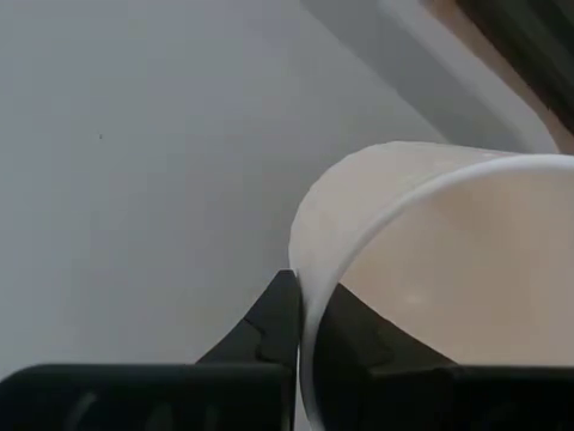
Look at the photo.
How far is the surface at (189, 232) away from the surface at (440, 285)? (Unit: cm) 10.6
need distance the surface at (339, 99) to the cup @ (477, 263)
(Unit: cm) 8.3
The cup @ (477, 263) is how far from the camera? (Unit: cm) 14.4
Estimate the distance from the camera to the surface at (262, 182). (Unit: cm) 16.8
